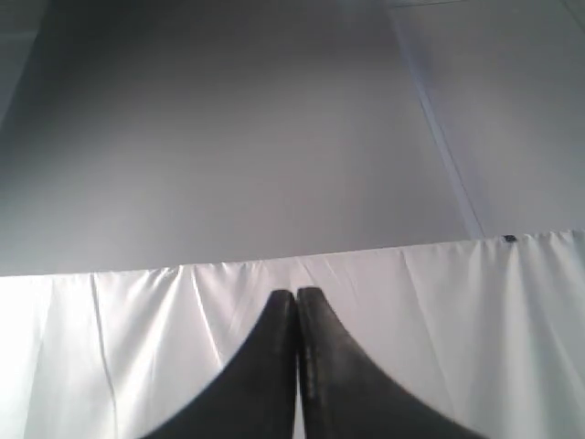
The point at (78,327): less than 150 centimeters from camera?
yes

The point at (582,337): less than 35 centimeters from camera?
no

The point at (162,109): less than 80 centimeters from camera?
no

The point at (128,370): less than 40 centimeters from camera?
no

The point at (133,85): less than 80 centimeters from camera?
no

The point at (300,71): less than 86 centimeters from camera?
no

